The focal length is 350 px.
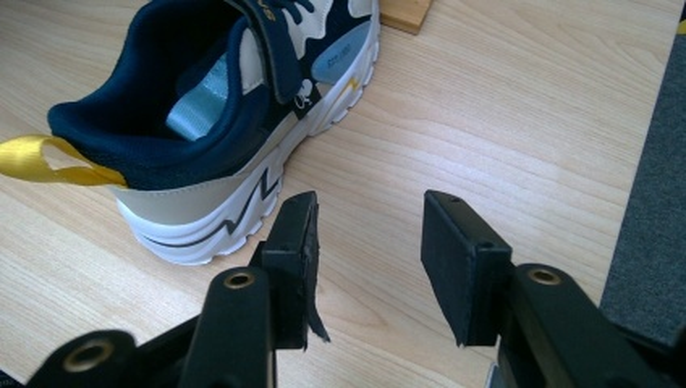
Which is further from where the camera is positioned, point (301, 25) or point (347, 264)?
point (347, 264)

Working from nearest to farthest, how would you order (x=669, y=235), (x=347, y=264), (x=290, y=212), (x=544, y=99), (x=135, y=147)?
(x=290, y=212), (x=135, y=147), (x=347, y=264), (x=544, y=99), (x=669, y=235)

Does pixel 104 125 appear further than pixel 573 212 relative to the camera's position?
No

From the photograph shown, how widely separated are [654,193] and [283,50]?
3.412 ft

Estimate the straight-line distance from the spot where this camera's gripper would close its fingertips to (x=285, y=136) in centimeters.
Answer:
9.9

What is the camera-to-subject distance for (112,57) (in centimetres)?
26.0

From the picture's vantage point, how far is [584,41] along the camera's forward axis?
241mm

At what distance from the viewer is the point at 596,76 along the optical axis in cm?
23.3

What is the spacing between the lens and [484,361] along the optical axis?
0.618ft

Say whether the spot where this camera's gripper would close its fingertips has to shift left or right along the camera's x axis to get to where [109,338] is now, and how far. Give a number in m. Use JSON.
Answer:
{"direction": "left", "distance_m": 0.047}

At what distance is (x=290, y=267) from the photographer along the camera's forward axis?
74mm

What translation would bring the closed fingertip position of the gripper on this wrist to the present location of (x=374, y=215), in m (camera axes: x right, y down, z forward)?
(0.011, 0.007, 0.103)

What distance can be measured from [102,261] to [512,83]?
287 mm

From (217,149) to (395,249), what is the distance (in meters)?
0.115

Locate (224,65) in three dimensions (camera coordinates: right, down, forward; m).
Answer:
(-0.062, -0.067, 0.182)

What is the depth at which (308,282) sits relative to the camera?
0.256 feet

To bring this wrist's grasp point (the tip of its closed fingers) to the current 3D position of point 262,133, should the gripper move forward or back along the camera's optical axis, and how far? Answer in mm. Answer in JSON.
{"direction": "forward", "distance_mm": 56}

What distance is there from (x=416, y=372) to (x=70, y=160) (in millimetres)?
185

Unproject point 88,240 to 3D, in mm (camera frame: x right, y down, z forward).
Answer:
(-160, 29, 220)

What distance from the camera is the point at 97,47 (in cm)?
26.4

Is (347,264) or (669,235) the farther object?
(669,235)

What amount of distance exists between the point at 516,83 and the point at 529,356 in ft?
0.708

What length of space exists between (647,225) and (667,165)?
0.169 m

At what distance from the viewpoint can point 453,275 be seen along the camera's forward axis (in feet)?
0.267

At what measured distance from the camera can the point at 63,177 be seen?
0.118 meters

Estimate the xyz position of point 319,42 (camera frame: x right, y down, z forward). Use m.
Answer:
(-0.012, -0.081, 0.189)

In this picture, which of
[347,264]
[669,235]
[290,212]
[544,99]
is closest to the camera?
[290,212]
